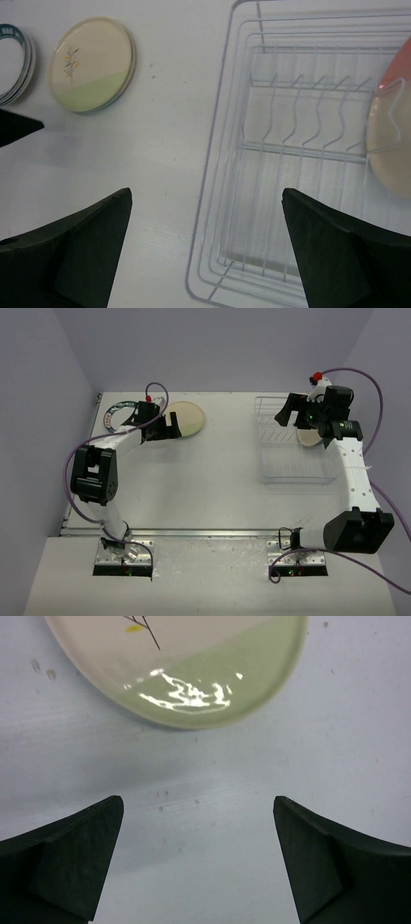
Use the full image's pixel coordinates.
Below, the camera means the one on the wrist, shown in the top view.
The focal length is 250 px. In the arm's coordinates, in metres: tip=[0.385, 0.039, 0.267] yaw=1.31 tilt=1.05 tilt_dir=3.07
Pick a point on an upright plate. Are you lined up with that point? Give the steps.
Upright plate: at (391, 141)
Where the gripper would land if lowered straight down: (259, 199)
Error right in the picture ~ 0.189 m
Error up in the picture ~ 0.076 m
Picture right, in the arm's axes = (cos(yaw), sin(yaw)) = (cos(1.31), sin(1.31)) = (0.258, 0.966)
Picture up, in the arm's axes = (-sin(yaw), cos(yaw)) = (-0.966, 0.258)
Move = error right * picture right + error up * picture up = 0.189 * (0.258, 0.966) + 0.076 * (-0.966, 0.258) = (-0.025, 0.202) m
Goal = tip + move = (0.385, 0.039) + (-0.025, 0.202) = (0.360, 0.241) m
Distance to move = sqrt((-0.025)**2 + 0.202**2) = 0.204 m
Lined up (within 0.02 m)? 0.204 >= 0.02, so no
